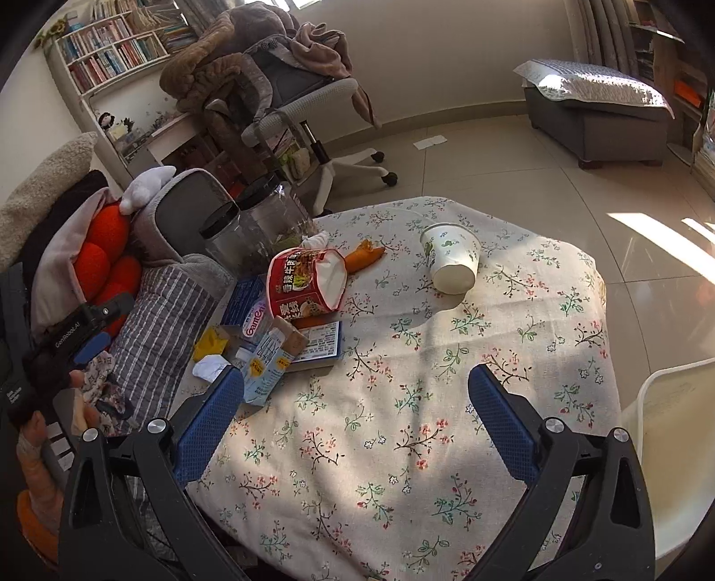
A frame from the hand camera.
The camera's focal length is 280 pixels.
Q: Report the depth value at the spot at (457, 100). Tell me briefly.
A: Its depth is about 50.5 inches.
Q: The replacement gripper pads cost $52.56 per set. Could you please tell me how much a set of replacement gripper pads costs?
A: A set costs $52.56.
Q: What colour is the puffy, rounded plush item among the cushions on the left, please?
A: It is reddish orange.
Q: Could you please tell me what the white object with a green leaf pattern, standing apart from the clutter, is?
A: It is a paper cup.
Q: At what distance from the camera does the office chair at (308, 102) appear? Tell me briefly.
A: Close to 30.5 inches.
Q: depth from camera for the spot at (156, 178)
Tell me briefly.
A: I'd estimate 18.9 inches.
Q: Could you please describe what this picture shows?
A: A black two-jawed gripper is held over a table with a floral cloth, on which sit a paper cup, a noodle tub, jars and small packages, in a sunlit room with a chair, cushions and bookshelves.
